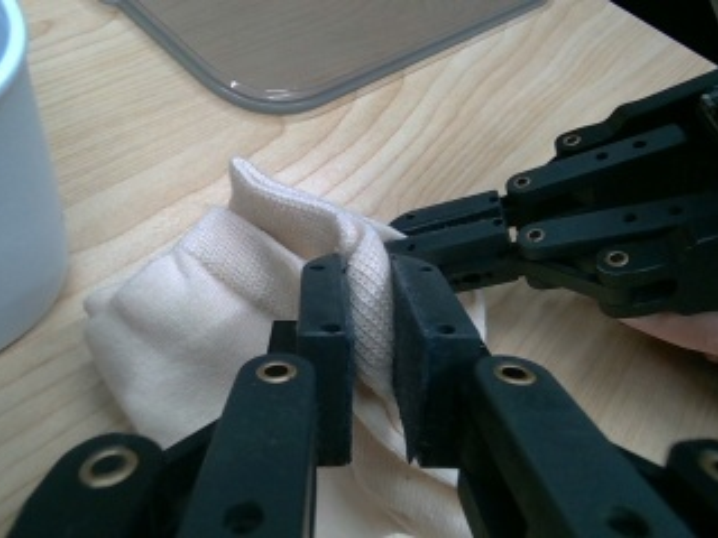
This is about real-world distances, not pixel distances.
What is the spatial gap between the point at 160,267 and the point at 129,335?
0.059 ft

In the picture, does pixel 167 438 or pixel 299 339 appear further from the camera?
pixel 167 438

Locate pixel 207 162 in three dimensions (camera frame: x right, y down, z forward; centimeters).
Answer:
(-5.9, -4.1, 18.4)

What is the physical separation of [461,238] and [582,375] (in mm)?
79

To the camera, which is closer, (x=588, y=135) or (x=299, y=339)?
(x=299, y=339)

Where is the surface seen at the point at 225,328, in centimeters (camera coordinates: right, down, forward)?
(-3.0, 1.3, 10.8)

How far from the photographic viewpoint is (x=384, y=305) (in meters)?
0.097

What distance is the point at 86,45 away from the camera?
0.201 m

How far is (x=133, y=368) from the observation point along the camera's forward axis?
10.2 cm

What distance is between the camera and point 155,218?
16.4 cm

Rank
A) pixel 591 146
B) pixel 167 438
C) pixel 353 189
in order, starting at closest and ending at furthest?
1. pixel 167 438
2. pixel 591 146
3. pixel 353 189

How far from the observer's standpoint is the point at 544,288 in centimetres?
15.4

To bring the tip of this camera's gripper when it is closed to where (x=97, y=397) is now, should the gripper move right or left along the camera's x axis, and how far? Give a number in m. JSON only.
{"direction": "left", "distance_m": 0.071}

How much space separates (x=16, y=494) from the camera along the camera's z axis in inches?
4.30

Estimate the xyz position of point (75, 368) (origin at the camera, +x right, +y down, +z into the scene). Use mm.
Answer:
(-79, 28, 129)

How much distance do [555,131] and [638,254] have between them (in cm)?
16.3

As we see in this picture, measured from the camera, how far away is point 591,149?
0.545ft

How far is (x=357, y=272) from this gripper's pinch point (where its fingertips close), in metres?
0.016

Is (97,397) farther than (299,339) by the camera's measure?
Yes

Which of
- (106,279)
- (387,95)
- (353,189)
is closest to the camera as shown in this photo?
(106,279)

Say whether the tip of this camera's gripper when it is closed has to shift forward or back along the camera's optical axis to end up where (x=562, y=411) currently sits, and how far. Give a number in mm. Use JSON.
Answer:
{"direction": "back", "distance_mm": 50}

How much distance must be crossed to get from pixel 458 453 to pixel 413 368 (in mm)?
15

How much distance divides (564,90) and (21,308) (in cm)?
29.9

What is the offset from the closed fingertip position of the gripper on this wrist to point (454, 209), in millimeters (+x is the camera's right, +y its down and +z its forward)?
(31, -27, 48)

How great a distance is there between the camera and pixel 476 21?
1.031 feet

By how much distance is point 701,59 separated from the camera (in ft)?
1.265

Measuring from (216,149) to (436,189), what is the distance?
0.094 m
